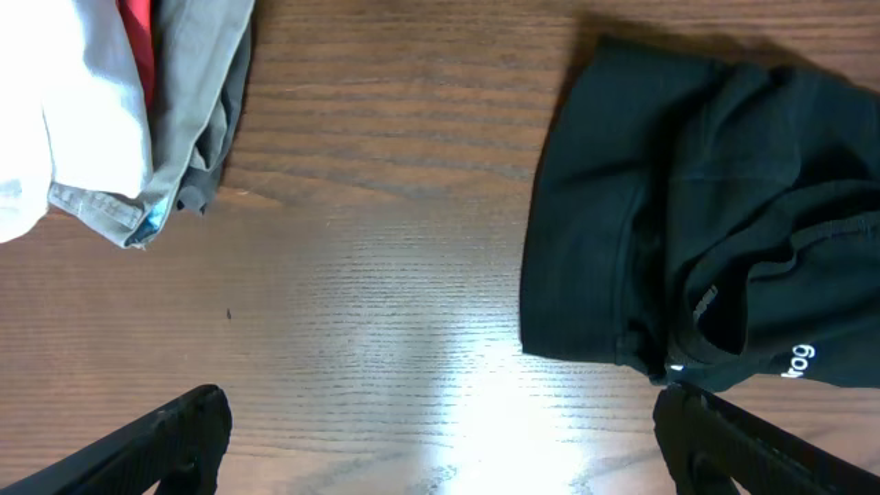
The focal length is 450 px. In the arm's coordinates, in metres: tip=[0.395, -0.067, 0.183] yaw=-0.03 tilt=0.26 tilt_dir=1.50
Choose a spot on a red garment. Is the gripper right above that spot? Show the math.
Red garment: pixel (142, 39)
Where the gripper would land: (438, 241)
Gap right in the picture ~ -0.136 m
Gap up in the picture ~ 0.104 m
Picture right, in the arm's axes = (cos(yaw), sin(yaw)) = (cos(-0.03), sin(-0.03)) = (1.000, -0.030)
Picture up, in the arm's axes = (-sin(yaw), cos(yaw)) = (0.030, 1.000)
Move = gap right * picture right + gap up * picture up = -0.136 * (1.000, -0.030) + 0.104 * (0.030, 1.000) = (-0.133, 0.108) m
New position = tip + move = (0.395, -0.067) + (-0.133, 0.108) = (0.262, 0.041) m
Distance to move = sqrt((-0.133)**2 + 0.108**2) = 0.171 m
Lined up (within 0.02 m)? 0.171 >= 0.02, so no
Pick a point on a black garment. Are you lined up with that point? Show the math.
Black garment: pixel (701, 263)
Where the gripper would land: (438, 241)
Gap right in the picture ~ 0.141 m
Gap up in the picture ~ -0.002 m
Picture right, in the arm's axes = (cos(yaw), sin(yaw)) = (cos(-0.03), sin(-0.03)) = (1.000, -0.030)
Picture up, in the arm's axes = (-sin(yaw), cos(yaw)) = (0.030, 1.000)
Move = gap right * picture right + gap up * picture up = 0.141 * (1.000, -0.030) + (-0.002) * (0.030, 1.000) = (0.141, -0.006) m
New position = tip + move = (0.395, -0.067) + (0.141, -0.006) = (0.536, -0.073) m
Distance to move = sqrt(0.141**2 + (-0.006)**2) = 0.141 m
Lined up (within 0.02 m)? 0.141 >= 0.02, so no
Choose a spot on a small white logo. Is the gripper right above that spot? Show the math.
Small white logo: pixel (805, 352)
Where the gripper would land: (438, 241)
Gap right in the picture ~ 0.230 m
Gap up in the picture ~ -0.064 m
Picture right, in the arm's axes = (cos(yaw), sin(yaw)) = (cos(-0.03), sin(-0.03)) = (1.000, -0.030)
Picture up, in the arm's axes = (-sin(yaw), cos(yaw)) = (0.030, 1.000)
Move = gap right * picture right + gap up * picture up = 0.230 * (1.000, -0.030) + (-0.064) * (0.030, 1.000) = (0.228, -0.071) m
New position = tip + move = (0.395, -0.067) + (0.228, -0.071) = (0.623, -0.138) m
Distance to move = sqrt(0.228**2 + (-0.071)**2) = 0.239 m
Lined up (within 0.02 m)? 0.239 >= 0.02, so no
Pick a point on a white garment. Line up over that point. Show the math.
White garment: pixel (65, 48)
Where the gripper would land: (438, 241)
Gap right in the picture ~ -0.138 m
Gap up in the picture ~ 0.090 m
Picture right, in the arm's axes = (cos(yaw), sin(yaw)) = (cos(-0.03), sin(-0.03)) = (1.000, -0.030)
Picture up, in the arm's axes = (-sin(yaw), cos(yaw)) = (0.030, 1.000)
Move = gap right * picture right + gap up * picture up = -0.138 * (1.000, -0.030) + 0.090 * (0.030, 1.000) = (-0.135, 0.094) m
New position = tip + move = (0.395, -0.067) + (-0.135, 0.094) = (0.260, 0.027) m
Distance to move = sqrt((-0.135)**2 + 0.094**2) = 0.165 m
Already lined up (within 0.02 m)? 0.165 >= 0.02, so no
